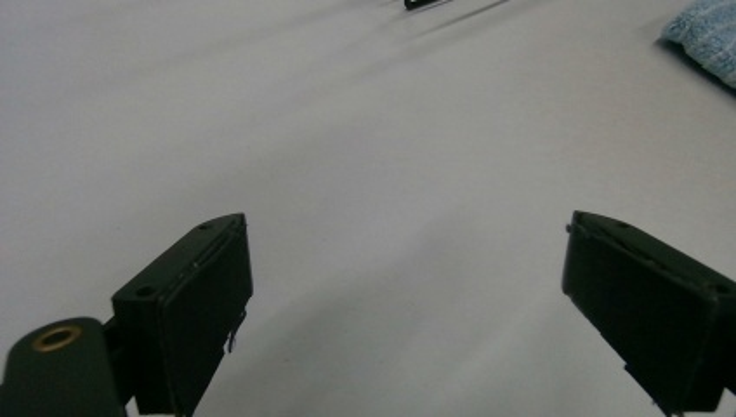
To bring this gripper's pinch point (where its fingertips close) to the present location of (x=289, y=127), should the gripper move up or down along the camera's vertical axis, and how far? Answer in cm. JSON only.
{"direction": "up", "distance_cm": 4.6}

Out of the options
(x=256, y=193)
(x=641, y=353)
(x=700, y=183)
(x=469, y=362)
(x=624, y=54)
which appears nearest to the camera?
(x=641, y=353)

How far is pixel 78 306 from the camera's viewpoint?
5.03 inches

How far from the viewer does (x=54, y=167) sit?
15.8cm

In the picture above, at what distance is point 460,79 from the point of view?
8.34 inches

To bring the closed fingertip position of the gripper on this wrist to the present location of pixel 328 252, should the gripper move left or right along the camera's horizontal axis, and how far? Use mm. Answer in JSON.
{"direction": "left", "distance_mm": 25}

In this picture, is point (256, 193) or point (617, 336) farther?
point (256, 193)

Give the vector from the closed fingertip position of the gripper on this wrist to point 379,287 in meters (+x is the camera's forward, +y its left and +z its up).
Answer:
(0.027, 0.006, -0.022)

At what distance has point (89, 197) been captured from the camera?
152 mm

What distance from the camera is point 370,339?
0.424 feet

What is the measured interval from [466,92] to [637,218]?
102mm

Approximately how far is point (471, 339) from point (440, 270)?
0.028 m

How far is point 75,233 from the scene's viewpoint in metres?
0.142

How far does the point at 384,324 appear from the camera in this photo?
0.133 metres

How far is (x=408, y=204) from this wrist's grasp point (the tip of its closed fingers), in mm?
50

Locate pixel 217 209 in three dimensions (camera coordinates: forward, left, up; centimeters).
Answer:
(15.3, 6.1, 0.0)

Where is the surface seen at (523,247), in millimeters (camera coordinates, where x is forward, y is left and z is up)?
(154, -63, -16)

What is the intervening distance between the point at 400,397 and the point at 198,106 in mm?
158

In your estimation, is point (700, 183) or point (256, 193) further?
point (700, 183)

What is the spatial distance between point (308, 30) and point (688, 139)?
0.721 ft

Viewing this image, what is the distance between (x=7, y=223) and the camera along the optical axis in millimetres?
143

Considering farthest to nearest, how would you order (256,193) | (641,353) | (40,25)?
(40,25) > (256,193) > (641,353)

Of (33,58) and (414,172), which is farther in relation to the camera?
(33,58)

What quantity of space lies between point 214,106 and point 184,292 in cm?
14.2

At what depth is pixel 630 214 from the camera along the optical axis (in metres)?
0.168

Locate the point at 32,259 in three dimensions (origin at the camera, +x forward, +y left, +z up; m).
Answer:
(0.136, 0.122, -0.018)

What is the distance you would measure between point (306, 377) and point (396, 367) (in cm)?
3.0
